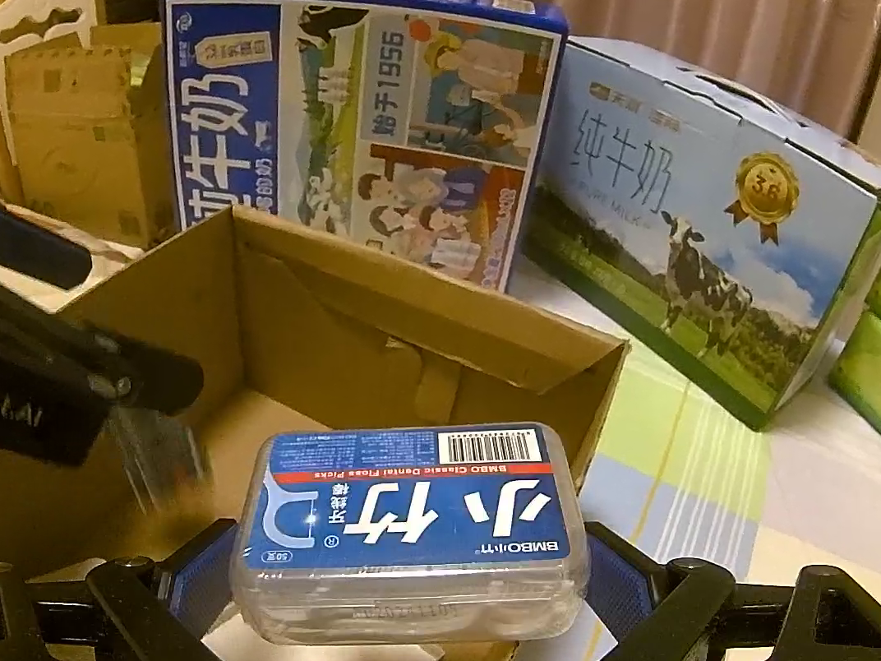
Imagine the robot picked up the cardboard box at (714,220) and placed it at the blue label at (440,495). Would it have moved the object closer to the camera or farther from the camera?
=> Closer.
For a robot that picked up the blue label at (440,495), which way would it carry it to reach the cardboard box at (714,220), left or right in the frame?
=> Right.
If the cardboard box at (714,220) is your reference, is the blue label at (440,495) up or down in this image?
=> Down.
